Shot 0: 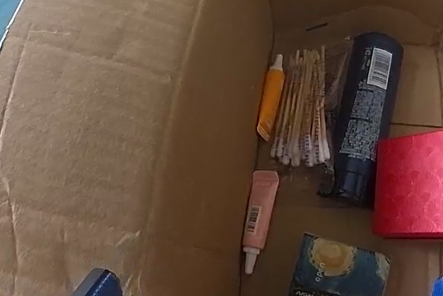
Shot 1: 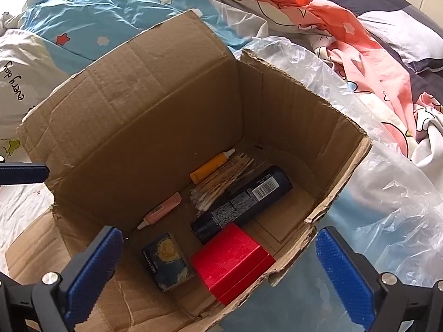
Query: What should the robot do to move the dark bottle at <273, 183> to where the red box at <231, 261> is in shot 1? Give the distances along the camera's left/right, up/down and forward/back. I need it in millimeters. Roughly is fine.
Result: Left by 55mm, down by 71mm, back by 68mm.
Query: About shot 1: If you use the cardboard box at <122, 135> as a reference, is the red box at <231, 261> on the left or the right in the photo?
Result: Right.
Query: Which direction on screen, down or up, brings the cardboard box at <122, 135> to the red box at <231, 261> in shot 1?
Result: Down.
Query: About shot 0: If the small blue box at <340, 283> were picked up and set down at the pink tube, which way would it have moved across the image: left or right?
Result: Left.
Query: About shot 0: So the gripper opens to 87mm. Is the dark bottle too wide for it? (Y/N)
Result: N.
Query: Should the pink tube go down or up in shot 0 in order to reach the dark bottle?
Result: Up.
